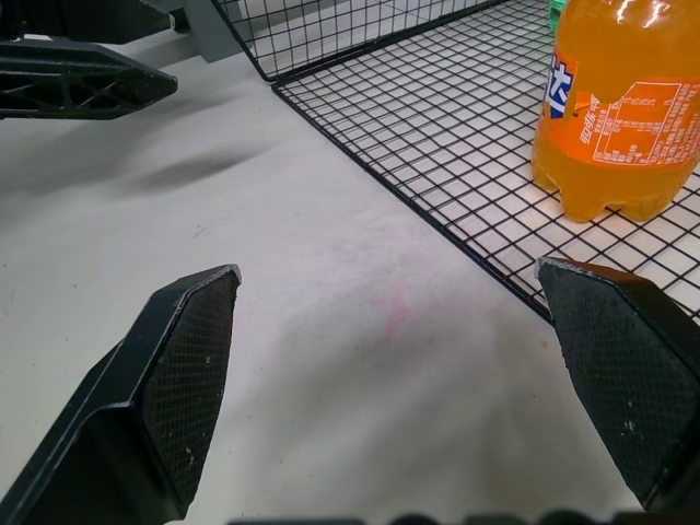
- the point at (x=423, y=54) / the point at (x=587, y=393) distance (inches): 12
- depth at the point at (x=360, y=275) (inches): 7
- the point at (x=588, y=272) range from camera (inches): 3
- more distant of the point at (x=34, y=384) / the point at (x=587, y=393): point at (x=34, y=384)
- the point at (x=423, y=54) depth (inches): 13
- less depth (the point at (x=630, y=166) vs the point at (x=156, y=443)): point at (x=156, y=443)
